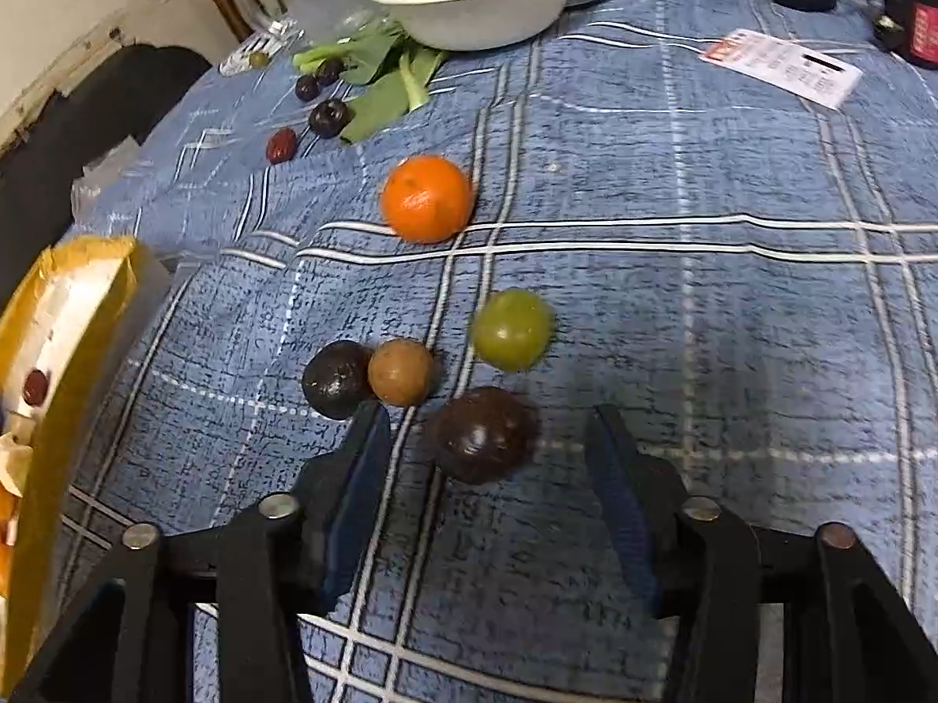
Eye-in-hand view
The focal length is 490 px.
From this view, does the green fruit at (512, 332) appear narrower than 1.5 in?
yes

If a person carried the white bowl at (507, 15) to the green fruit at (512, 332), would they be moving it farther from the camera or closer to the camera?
closer

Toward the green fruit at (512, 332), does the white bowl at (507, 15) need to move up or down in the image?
down

